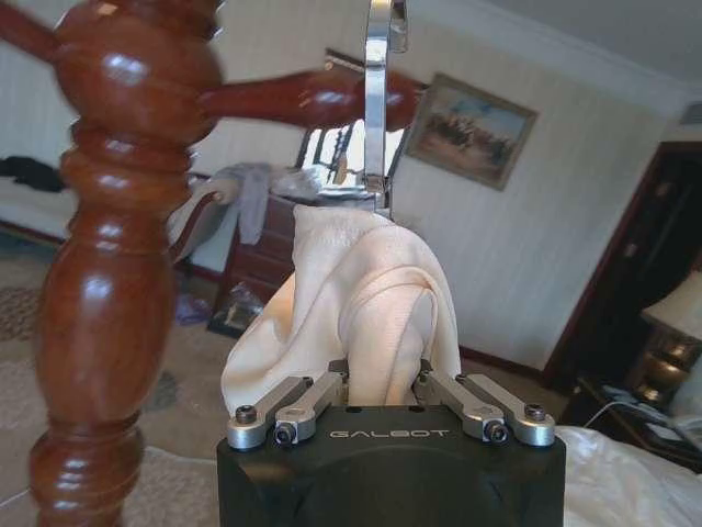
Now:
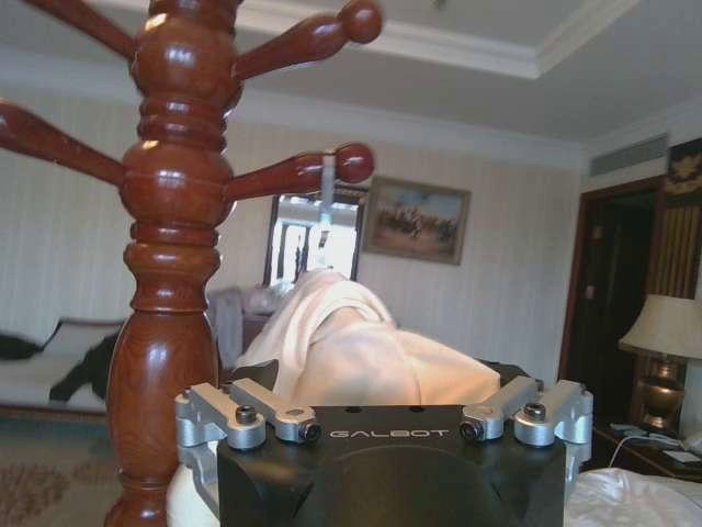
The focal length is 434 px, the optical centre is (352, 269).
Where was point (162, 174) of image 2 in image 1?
[115, 61]
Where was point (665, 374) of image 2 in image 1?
[677, 353]
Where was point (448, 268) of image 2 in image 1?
[489, 192]
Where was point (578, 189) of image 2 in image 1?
[660, 136]
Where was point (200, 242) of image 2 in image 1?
[163, 166]
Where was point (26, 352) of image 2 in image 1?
[57, 188]
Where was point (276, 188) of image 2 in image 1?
[271, 114]
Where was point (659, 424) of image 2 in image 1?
[652, 397]
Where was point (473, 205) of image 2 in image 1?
[536, 129]
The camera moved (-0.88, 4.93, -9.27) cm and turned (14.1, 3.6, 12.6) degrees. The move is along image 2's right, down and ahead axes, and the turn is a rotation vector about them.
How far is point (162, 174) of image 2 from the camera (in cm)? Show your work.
Match in image 1: (115, 61)
Lens distortion: small
With the camera's turn undone = (115, 61) rotated by (-14.1, -3.6, -12.6) degrees = (69, 231)
Disparity in x = 69 - 162 = -93 px
Pixels from centre = 69 - 352 = -283 px
Depth = (focal length · move right - pixels from centre · move ahead) / disparity = (434 · (-0.88) - (-283) · (-9.27)) / (-93) = (-381.92 - 2623.41) / (-93) = -3005.33 / (-93) = 32.3 cm
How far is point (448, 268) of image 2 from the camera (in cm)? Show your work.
Match in image 1: (489, 192)
Lens distortion: small
With the camera's turn undone = (489, 192) rotated by (-14.1, -3.6, -12.6) degrees = (449, 275)
Disparity in y = 275 - 268 = 7 px, too small to triangulate
Estimated depth ≈ 355.9 cm
